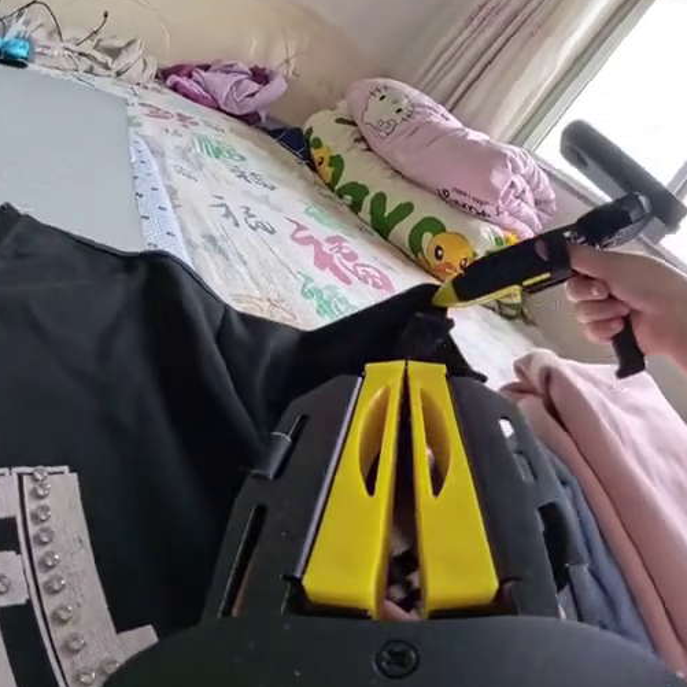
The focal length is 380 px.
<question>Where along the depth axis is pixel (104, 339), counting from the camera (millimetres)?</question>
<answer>Maybe 269mm.</answer>
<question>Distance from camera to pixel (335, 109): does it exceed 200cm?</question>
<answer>no</answer>
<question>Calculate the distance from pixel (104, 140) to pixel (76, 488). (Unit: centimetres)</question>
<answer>It's about 70.8cm.</answer>
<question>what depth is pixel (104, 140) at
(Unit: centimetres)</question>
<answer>It's 61.2cm away.</answer>
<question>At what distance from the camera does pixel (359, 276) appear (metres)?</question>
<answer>Roughly 0.774m.</answer>
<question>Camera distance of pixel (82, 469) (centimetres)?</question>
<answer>It's 18.7cm away.</answer>
